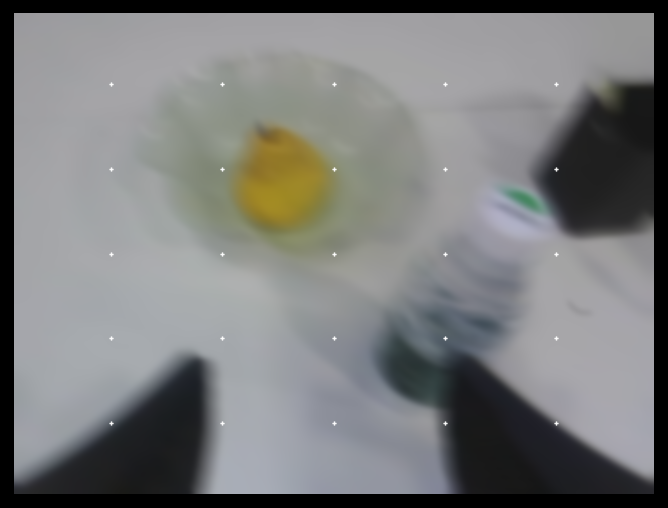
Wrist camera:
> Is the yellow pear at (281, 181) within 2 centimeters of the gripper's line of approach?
No.
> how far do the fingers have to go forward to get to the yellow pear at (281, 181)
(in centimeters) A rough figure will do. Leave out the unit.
27
